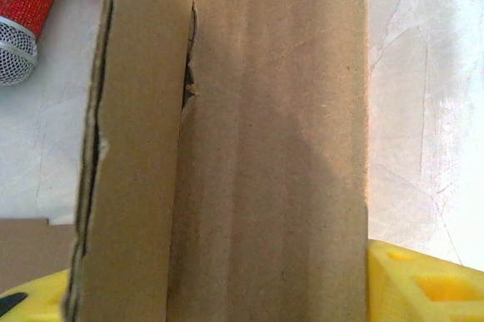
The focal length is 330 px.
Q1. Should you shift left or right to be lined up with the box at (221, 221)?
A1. left

